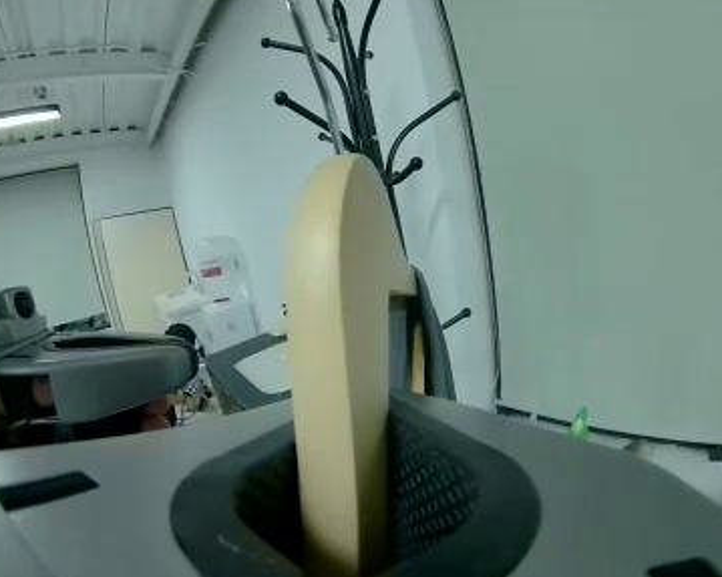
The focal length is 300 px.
**Determine whether pixel <208, 105> or the rack is closer to the camera. If something is missing from the image, reply missing.**
the rack

